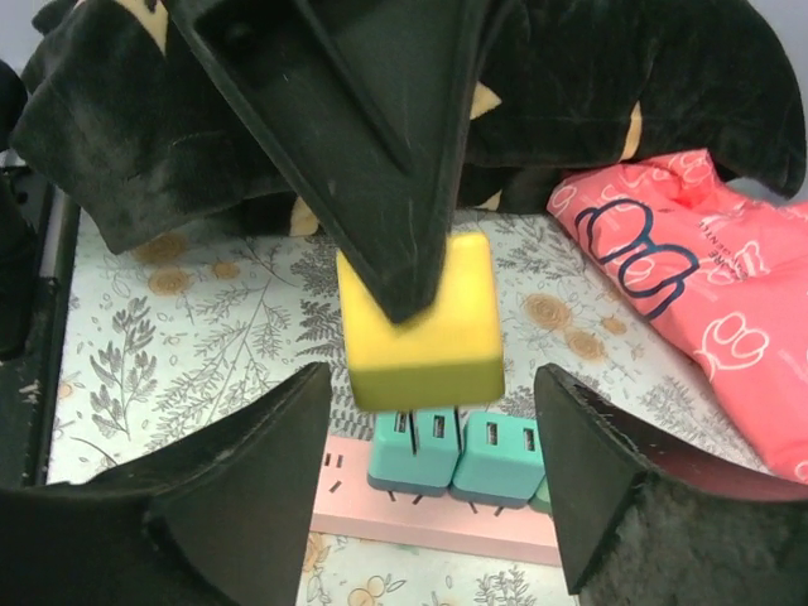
- Would a depth camera at this viewpoint give the yellow plug cube near column 427, row 360 a lesser depth reading than the teal plug near column 498, row 479?
= yes
- A rope from the camera is just long enough to reach the teal plug near column 498, row 479. Would it reach the yellow plug cube near column 427, row 360 too?
= yes
